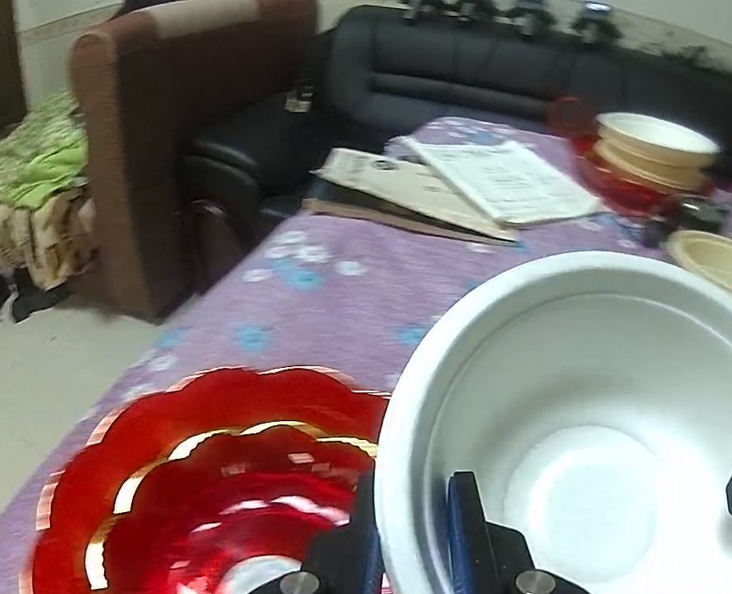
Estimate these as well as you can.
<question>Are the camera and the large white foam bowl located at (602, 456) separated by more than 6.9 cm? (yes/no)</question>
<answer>Yes</answer>
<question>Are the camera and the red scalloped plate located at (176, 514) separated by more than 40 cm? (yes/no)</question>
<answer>No</answer>
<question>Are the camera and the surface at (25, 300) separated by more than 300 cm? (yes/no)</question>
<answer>No</answer>
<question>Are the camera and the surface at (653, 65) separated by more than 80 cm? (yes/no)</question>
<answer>Yes</answer>
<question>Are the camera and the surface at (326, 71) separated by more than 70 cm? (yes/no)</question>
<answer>Yes</answer>
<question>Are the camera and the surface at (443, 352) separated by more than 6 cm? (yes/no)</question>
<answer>Yes</answer>
